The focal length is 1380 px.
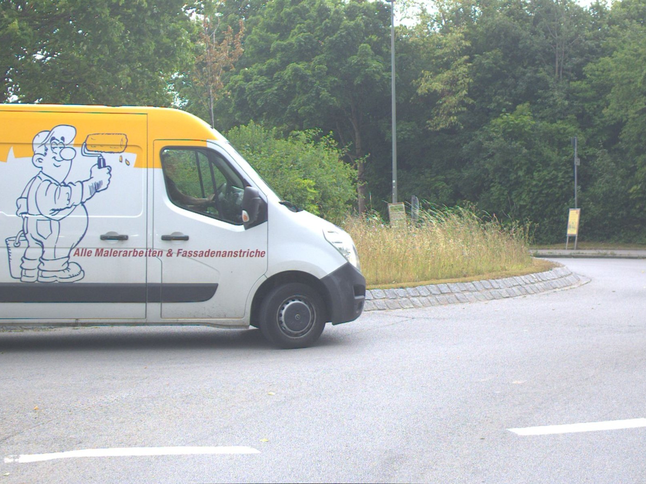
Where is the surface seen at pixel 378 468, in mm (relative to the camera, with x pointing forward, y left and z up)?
(8045, -324, -1306)

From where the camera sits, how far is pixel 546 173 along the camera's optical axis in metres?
44.3

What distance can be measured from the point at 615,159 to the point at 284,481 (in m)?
36.6

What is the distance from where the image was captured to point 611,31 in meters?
46.8

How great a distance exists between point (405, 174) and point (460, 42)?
5502 millimetres

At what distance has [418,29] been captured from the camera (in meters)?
47.5

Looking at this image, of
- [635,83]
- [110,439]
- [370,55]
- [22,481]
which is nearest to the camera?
[22,481]

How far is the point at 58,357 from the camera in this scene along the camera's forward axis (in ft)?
43.3

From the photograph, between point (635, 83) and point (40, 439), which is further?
point (635, 83)

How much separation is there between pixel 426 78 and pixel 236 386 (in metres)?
37.0

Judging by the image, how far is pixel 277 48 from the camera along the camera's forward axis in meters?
50.4

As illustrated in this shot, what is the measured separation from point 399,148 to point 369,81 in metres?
5.97

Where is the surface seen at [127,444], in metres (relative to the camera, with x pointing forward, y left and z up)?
(8.58, 1.21, -1.25)

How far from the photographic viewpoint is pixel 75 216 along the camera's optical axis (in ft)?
43.6

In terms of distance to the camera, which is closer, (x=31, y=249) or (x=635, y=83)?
(x=31, y=249)

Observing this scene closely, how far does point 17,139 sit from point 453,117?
34506 millimetres

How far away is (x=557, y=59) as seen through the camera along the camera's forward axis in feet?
153

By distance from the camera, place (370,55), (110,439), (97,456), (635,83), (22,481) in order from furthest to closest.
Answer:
(370,55), (635,83), (110,439), (97,456), (22,481)

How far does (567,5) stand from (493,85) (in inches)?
142

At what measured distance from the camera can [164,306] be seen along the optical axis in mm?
13455

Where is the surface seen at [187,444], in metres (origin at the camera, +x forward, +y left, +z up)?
(8.76, 0.86, -1.27)

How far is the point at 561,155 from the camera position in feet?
143

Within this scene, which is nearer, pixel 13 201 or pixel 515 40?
pixel 13 201
